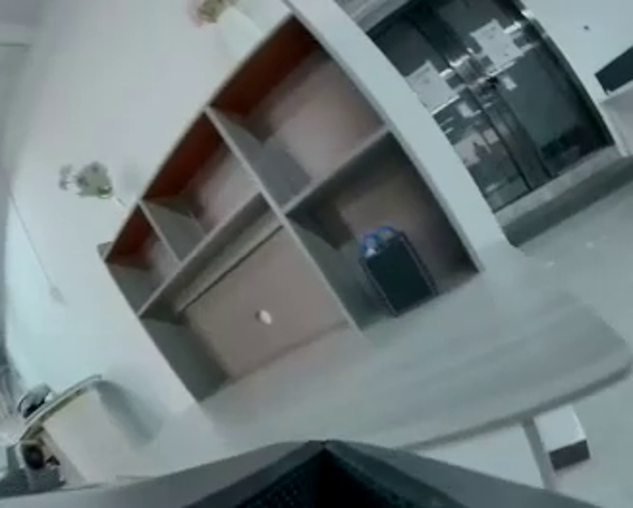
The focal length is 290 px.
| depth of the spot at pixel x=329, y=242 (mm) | 621 |
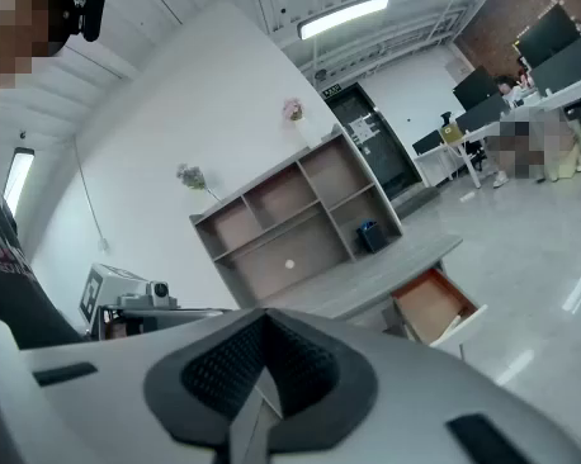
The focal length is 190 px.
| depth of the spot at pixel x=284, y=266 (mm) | 994 |
